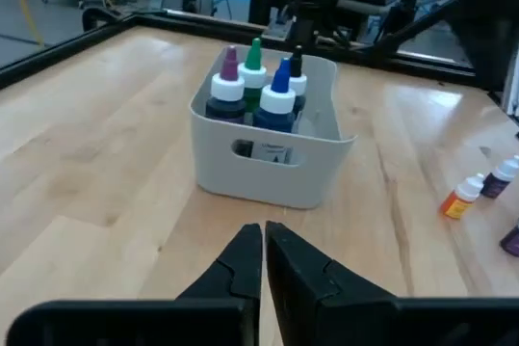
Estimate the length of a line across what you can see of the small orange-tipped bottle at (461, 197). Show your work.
Physical size ≈ 4.8 cm
Edge pixels: (447, 215), (481, 175)
Size in the image = sqrt((481 - 447)^2 + (215 - 175)^2) = 52 px
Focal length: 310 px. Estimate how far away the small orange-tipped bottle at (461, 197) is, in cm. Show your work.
Distance = focal length * physical size / size in the image = 310 * 4.8 / 52 = 28.6 cm
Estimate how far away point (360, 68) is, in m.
0.628
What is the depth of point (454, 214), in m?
0.302
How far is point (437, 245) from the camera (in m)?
0.278
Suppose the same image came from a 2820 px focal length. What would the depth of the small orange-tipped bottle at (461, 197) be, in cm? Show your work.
Distance = focal length * physical size / size in the image = 2820 * 4.8 / 52 = 260.3 cm
